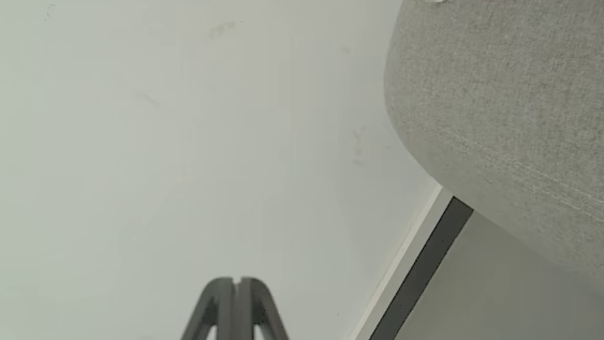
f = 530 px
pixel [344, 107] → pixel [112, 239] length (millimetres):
348
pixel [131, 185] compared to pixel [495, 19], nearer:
pixel [495, 19]
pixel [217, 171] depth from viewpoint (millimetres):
677
